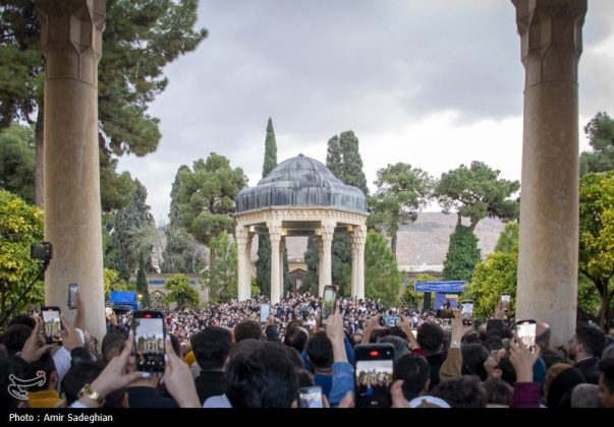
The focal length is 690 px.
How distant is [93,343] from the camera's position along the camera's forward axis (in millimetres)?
8414

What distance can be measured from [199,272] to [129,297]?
1040 inches

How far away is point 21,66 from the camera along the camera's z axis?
68.5 ft

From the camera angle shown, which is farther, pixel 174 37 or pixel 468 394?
pixel 174 37

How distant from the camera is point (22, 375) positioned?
15.1ft

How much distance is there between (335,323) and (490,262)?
3189 cm

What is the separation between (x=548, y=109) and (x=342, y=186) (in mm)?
33256

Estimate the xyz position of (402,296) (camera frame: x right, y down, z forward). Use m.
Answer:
(9.03, 7.83, 65.00)

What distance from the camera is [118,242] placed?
65.4 meters

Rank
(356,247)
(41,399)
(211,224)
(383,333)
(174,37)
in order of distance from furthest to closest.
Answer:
(211,224) > (356,247) > (174,37) > (383,333) > (41,399)

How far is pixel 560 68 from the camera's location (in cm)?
1044

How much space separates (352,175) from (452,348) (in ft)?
187

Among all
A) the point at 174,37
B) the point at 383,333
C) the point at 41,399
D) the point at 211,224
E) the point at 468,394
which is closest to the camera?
the point at 468,394

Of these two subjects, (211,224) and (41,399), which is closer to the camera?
(41,399)

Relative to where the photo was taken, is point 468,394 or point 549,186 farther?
point 549,186

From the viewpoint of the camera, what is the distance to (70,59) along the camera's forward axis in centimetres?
1067

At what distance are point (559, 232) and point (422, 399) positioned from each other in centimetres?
717

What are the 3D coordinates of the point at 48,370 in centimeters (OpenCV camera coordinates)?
(-201, 122, 535)

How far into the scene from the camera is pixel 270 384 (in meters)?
3.58

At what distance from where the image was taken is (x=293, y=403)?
3682 mm

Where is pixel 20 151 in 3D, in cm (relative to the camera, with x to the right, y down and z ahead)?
(-1622, -349, 3903)

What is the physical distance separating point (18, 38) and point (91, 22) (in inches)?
475

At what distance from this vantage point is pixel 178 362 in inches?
138
